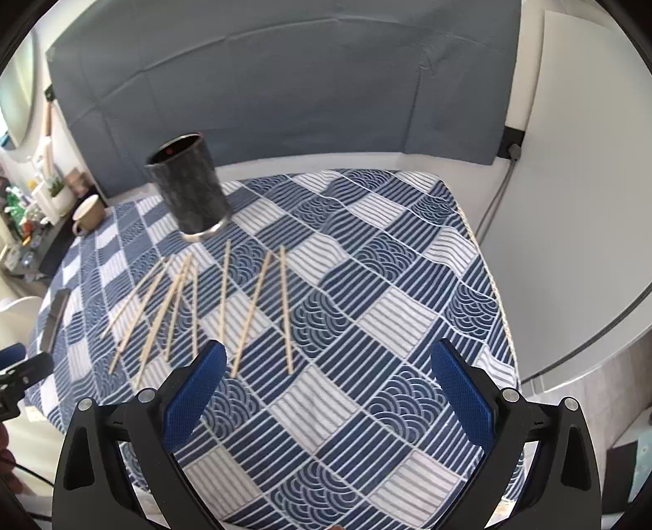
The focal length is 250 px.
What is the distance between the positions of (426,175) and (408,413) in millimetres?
442

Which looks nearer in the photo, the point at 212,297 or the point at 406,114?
the point at 212,297

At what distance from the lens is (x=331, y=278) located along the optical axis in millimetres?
342

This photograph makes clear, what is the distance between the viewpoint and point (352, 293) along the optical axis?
1.071 feet

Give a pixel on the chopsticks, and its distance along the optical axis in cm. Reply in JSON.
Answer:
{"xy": [251, 309], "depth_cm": 31.9}

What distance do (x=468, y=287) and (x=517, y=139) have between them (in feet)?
1.486

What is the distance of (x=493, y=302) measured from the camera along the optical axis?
0.967ft

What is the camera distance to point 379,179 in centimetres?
48.3

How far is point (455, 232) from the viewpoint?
372 millimetres

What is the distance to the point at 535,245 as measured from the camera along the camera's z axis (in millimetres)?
450

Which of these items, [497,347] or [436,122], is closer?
[497,347]

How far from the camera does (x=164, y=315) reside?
318mm

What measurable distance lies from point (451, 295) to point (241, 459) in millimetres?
326

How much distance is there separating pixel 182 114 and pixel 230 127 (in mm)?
127

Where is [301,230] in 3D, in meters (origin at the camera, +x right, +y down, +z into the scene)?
(-0.039, -0.055, 0.406)

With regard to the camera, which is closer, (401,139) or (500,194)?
(401,139)

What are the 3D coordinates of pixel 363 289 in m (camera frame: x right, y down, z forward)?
(0.049, 0.031, 0.329)

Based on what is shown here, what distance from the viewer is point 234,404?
24.3 cm
